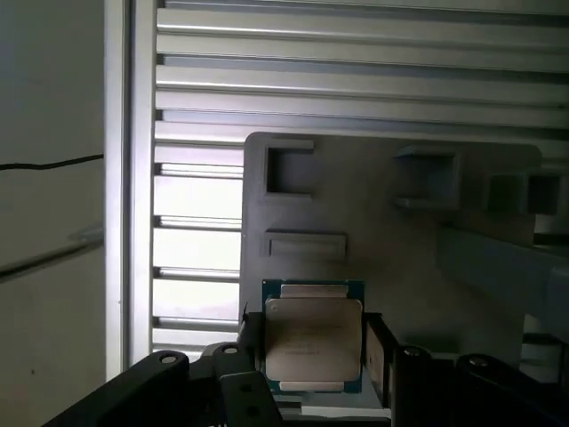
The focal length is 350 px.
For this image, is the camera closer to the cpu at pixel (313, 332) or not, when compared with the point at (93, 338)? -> Yes.
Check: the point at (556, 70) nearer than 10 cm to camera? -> No.
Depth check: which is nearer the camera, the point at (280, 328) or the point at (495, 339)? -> The point at (280, 328).
